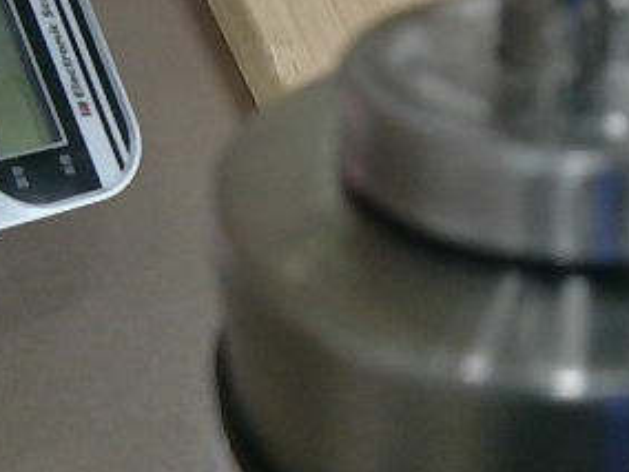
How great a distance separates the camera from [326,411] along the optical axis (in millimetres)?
200

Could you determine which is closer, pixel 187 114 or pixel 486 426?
pixel 486 426

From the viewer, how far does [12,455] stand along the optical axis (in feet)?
0.932

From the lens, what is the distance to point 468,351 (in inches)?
7.26

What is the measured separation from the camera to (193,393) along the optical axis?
32.3 cm

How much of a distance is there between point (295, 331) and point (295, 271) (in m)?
0.016

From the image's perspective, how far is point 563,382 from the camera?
7.03 inches

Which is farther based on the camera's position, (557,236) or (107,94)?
(107,94)

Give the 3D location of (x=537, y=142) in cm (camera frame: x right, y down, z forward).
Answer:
(4.4, -1.8, 19.8)

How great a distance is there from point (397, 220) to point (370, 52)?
48 mm

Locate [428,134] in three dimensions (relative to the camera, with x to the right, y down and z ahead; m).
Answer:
(0.023, -0.021, 0.207)

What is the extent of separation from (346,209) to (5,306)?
0.376ft

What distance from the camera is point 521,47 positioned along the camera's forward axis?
8.19 inches

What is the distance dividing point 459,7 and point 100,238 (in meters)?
0.130

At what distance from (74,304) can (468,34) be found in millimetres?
143

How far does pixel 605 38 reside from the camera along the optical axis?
0.665 ft

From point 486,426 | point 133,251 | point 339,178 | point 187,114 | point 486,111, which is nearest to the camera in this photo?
point 486,426

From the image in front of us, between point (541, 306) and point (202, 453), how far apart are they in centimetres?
15.7

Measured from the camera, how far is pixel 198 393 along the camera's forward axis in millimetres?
323

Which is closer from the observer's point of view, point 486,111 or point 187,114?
point 486,111

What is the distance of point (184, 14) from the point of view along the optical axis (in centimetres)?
35.5

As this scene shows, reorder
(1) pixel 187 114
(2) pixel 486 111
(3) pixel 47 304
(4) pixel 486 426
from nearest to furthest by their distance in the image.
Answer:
(4) pixel 486 426 → (2) pixel 486 111 → (3) pixel 47 304 → (1) pixel 187 114

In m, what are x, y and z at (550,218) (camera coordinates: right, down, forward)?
(0.046, -0.003, 0.196)
